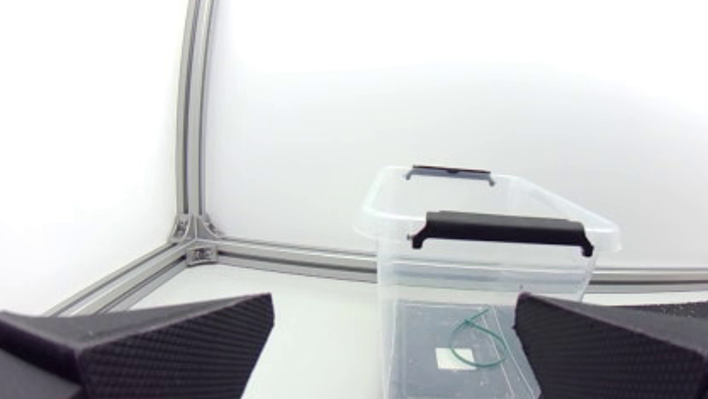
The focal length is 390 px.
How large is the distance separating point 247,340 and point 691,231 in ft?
2.74

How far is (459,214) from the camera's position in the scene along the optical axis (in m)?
0.23

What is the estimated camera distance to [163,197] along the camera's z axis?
59.6 centimetres

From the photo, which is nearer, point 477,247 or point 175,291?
point 477,247

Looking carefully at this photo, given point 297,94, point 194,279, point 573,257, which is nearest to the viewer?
point 573,257

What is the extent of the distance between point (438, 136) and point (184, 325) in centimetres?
57.0

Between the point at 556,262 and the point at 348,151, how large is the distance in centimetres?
43.6

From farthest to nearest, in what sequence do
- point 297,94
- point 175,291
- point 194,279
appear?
point 297,94 > point 194,279 > point 175,291

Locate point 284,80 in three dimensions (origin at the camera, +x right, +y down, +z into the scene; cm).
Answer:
(-11.9, -19.8, 61.7)

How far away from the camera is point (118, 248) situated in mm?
481

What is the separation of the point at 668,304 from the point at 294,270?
0.63 m

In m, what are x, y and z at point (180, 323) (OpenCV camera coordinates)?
(-0.033, 0.023, 0.064)

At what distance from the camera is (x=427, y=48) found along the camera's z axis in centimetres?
57.2

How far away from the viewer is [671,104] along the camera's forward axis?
514 millimetres

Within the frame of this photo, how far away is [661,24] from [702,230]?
0.42 meters

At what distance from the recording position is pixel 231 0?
60.4 centimetres

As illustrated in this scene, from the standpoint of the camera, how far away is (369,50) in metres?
0.59

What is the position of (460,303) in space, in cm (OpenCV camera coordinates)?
(7.3, 7.2, 25.0)

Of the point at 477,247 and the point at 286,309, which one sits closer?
the point at 477,247

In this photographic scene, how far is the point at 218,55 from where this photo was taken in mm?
626

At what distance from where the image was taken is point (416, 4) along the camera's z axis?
55.9 cm

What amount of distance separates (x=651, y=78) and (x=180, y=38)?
32.82 inches

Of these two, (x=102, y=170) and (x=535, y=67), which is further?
(x=535, y=67)
